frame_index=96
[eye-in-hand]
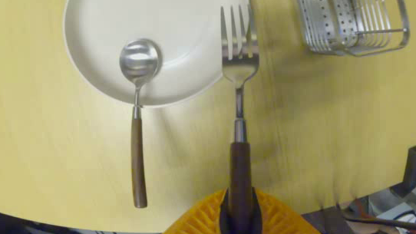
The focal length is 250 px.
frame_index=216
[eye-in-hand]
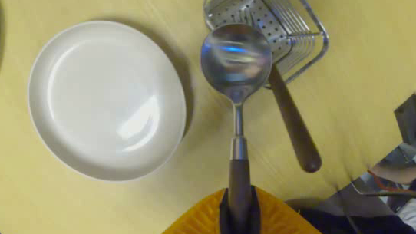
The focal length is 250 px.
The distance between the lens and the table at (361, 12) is 26.5 centimeters.
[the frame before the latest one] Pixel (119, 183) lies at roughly 33.0 centimeters from the camera.
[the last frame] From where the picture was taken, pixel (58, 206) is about 35.2 centimeters away.
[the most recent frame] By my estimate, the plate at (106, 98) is 29.0 centimeters from the camera.
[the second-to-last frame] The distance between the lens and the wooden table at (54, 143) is 32.1 centimeters.
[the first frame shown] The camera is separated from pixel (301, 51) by 26.3 centimeters.
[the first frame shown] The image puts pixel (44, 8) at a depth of 26.1 centimeters.
